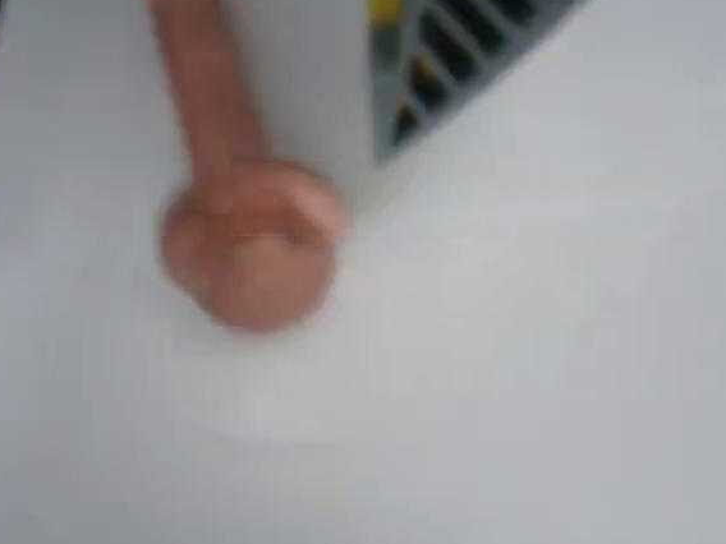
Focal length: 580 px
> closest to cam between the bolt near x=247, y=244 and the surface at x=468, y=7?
The surface at x=468, y=7
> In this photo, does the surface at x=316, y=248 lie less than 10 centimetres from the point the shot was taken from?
No
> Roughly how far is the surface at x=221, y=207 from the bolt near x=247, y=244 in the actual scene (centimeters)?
Around 1.1 centimetres
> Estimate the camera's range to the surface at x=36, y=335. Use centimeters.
Around 14.0 centimetres
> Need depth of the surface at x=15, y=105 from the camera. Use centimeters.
Around 12.9 centimetres
